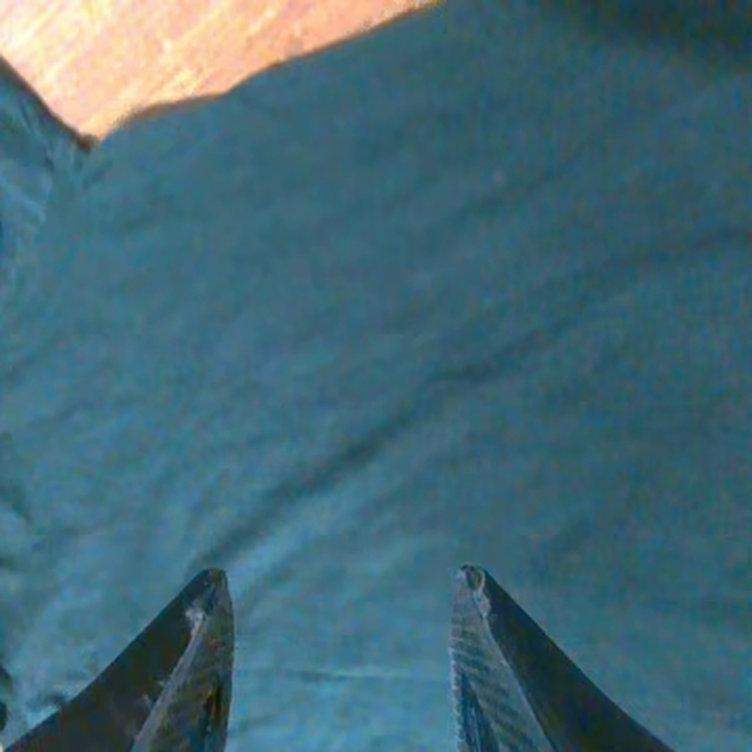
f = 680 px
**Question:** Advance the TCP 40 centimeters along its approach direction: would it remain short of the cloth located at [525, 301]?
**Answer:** no

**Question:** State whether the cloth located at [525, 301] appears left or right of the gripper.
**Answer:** right

